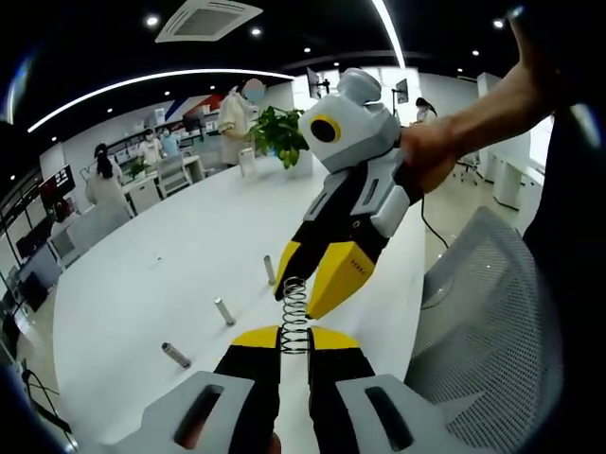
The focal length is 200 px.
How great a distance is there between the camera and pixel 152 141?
3.02m

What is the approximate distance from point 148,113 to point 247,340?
6205 mm

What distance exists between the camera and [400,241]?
40.0 cm

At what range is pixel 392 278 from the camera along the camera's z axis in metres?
0.32

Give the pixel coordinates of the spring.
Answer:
(295, 312)

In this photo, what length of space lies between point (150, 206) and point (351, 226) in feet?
10.01

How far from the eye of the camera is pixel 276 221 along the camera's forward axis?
0.54m

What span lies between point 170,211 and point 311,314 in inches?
34.28

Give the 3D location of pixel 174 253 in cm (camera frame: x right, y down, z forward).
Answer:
(-33.3, 4.6, 46.6)

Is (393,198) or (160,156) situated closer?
(393,198)

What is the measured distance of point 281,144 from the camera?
736mm

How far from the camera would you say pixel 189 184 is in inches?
107.64

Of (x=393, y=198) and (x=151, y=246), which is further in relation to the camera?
(x=151, y=246)

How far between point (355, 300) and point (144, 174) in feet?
12.05

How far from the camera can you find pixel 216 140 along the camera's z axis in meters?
2.67

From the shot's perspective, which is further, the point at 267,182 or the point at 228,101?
the point at 228,101

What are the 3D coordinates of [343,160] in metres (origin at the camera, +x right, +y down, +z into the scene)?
(0.039, -0.066, 0.164)

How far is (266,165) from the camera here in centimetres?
118.3
